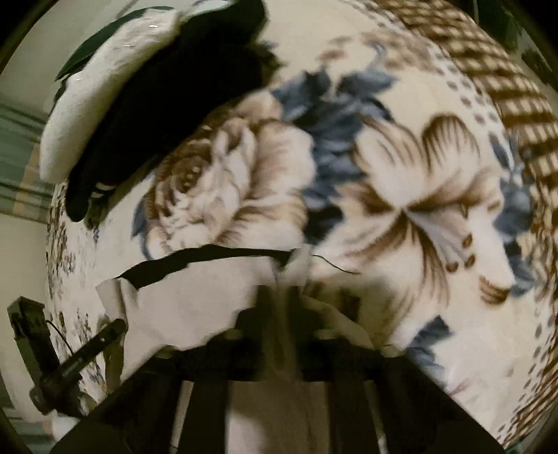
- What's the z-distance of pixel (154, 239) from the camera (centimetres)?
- Roughly 21.9 centimetres from the viewpoint.
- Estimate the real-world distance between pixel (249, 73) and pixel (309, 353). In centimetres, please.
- approx 23.1 centimetres
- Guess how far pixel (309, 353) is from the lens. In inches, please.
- 2.9 inches from the camera.
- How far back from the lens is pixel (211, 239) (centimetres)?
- Its depth is about 18.4 centimetres.
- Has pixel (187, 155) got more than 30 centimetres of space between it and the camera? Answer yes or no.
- no
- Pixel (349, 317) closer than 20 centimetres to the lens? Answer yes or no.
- yes
